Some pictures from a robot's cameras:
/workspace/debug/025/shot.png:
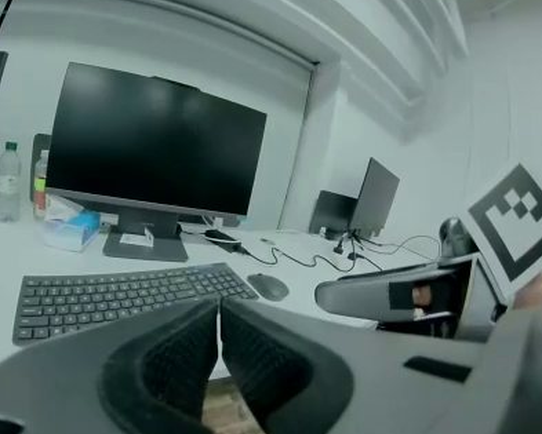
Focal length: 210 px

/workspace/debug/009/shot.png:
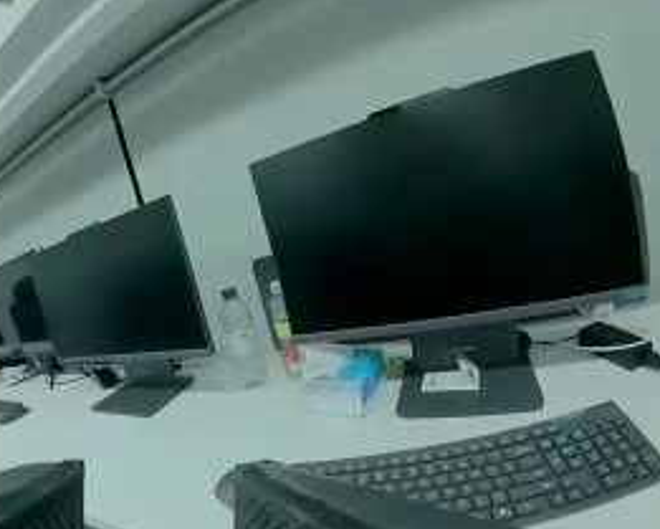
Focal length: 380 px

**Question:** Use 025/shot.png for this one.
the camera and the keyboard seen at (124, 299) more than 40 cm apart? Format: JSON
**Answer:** {"estimate": false}

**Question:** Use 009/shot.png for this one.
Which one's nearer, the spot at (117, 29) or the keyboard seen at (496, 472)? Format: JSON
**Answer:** {"estimate": "keyboard seen at (496, 472)"}

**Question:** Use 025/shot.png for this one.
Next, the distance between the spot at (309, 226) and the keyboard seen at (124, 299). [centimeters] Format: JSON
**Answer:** {"estimate_cm": 98.0}

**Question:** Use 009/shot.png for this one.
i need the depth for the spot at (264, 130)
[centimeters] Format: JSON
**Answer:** {"estimate_cm": 110.7}

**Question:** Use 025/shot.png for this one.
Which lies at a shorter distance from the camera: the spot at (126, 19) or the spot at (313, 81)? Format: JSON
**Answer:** {"estimate": "spot at (126, 19)"}

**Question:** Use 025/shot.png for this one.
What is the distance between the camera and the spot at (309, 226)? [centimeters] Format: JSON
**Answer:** {"estimate_cm": 114.2}

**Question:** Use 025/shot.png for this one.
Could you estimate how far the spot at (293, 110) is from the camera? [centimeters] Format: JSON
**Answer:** {"estimate_cm": 117.4}

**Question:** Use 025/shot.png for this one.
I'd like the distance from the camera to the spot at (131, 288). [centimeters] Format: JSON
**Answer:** {"estimate_cm": 29.2}

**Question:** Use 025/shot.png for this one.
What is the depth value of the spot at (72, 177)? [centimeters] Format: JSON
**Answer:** {"estimate_cm": 32.4}

